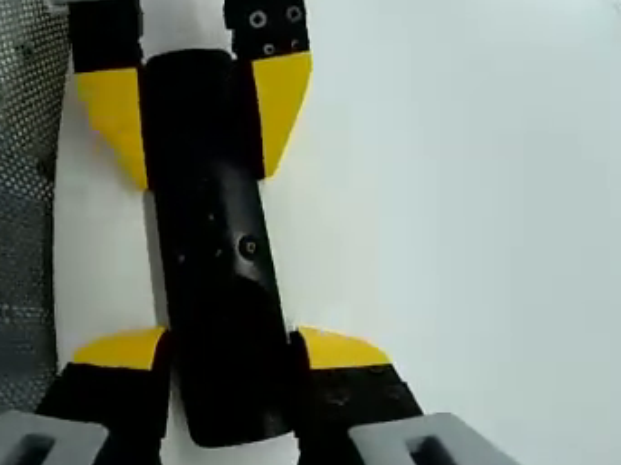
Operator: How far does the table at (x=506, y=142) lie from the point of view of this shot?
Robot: 7.3 in.
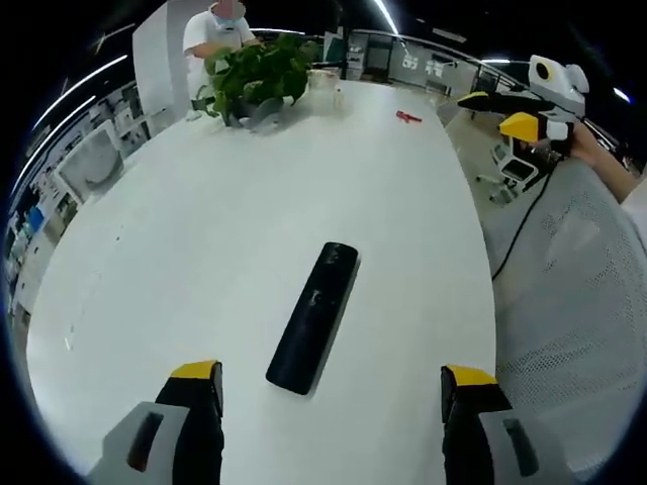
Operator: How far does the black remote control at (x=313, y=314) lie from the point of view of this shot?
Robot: 7.2 in.
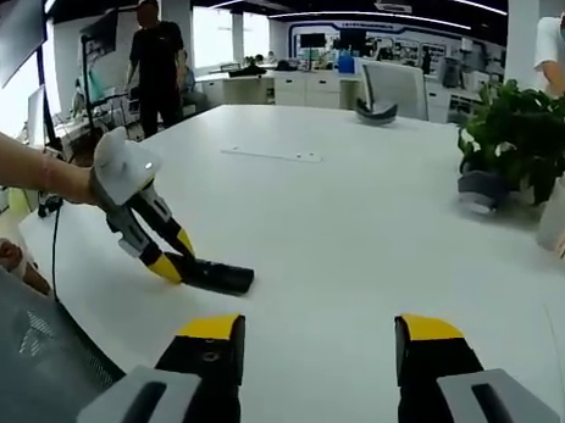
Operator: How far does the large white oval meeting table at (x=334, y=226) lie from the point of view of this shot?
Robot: 16.3 in.
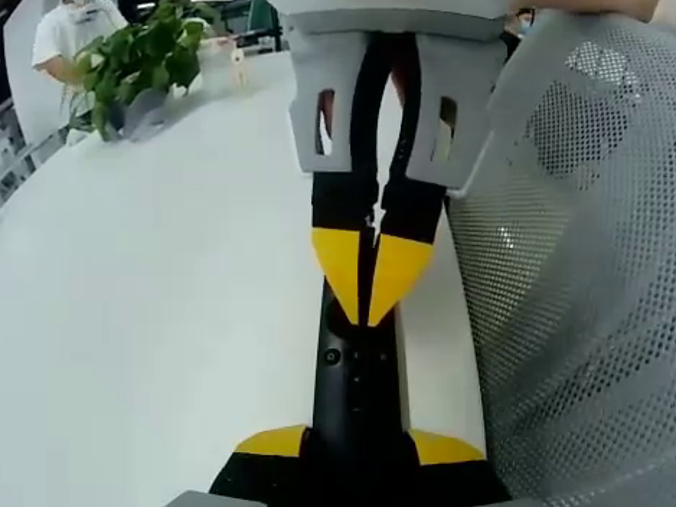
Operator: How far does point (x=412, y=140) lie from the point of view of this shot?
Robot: 4.1 in.
